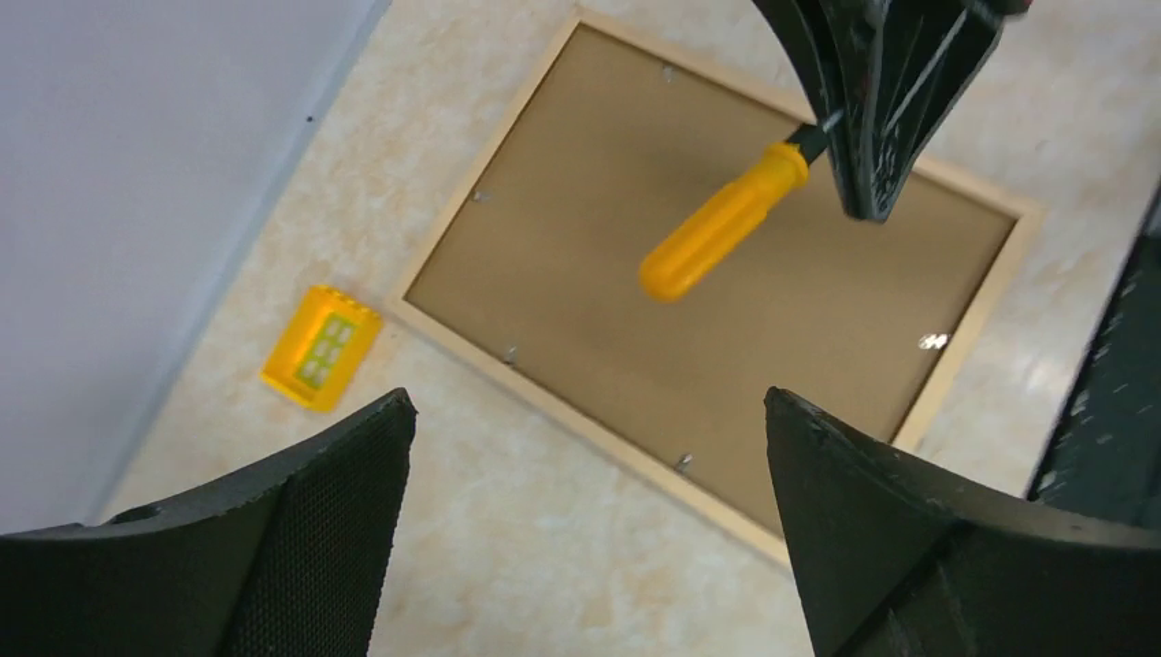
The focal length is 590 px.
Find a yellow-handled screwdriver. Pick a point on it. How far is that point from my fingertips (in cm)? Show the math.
Where the fingertips would meet: pixel (590, 405), depth ≈ 14.9 cm
Yellow-handled screwdriver: pixel (703, 240), depth ≈ 19.7 cm
Ahead = object depth − fingertip depth = 19.7 − 14.9 = 4.8 cm
Right of the fingertips ≈ 3.7 cm
Down from the fingertips ≈ -4.9 cm
Distance = √(ahead² + right² + down²) = √(4.8² + 3.7² + (-4.9)²) = 7.8 cm
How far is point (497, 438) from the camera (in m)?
0.512
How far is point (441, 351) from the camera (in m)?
0.536
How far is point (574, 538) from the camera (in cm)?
48.5
